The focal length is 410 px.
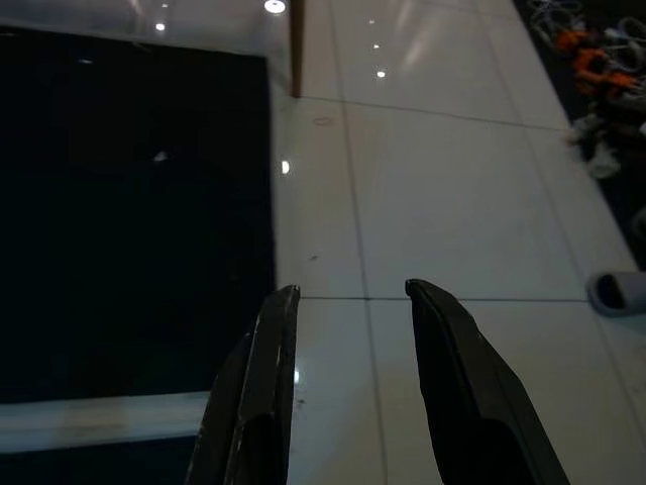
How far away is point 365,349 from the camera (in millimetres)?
790

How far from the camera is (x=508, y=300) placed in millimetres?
904

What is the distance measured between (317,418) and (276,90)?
81.4 centimetres

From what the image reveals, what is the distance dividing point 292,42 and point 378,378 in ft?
2.56

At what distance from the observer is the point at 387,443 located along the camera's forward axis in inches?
28.12

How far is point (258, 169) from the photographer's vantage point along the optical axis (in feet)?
3.13

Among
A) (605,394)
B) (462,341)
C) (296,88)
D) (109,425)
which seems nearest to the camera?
(462,341)

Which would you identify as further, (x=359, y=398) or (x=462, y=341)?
(x=359, y=398)

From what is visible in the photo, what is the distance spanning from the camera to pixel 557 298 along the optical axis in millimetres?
935

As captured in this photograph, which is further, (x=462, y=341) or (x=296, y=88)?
(x=296, y=88)

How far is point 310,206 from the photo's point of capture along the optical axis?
938mm

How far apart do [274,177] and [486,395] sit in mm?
915

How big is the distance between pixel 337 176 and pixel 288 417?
3.088 feet

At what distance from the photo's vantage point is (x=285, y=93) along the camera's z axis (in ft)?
3.61

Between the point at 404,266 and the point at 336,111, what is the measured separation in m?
0.48

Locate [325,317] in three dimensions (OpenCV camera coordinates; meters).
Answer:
(0.005, 0.157, 0.806)

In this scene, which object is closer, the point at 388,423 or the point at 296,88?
the point at 388,423

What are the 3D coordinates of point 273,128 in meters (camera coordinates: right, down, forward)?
(-0.125, -0.272, 1.029)

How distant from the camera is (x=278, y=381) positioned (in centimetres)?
7.4

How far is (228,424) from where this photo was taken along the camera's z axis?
0.221 ft

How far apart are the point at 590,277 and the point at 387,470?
26.73 inches

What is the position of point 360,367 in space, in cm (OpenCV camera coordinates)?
(7.1, 24.3, 77.2)

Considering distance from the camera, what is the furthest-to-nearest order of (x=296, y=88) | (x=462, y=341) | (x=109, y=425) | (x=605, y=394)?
1. (x=296, y=88)
2. (x=605, y=394)
3. (x=109, y=425)
4. (x=462, y=341)
